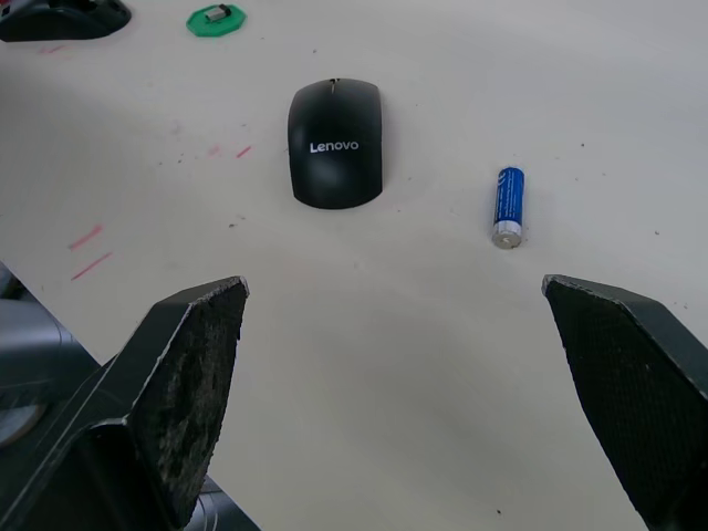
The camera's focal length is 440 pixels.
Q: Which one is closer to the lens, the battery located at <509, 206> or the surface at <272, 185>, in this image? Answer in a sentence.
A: It looks like the battery located at <509, 206> is nearer.
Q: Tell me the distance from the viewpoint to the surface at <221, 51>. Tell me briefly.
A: About 343 millimetres from the camera.
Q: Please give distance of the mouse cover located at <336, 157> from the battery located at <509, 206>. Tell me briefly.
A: 93 millimetres
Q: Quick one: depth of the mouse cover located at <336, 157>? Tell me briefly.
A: Maybe 232 millimetres.
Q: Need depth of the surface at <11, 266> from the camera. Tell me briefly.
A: Approximately 232 millimetres.
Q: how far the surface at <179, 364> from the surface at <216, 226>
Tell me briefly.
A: approx 183 millimetres
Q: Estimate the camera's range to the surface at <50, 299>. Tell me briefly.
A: Roughly 219 millimetres.
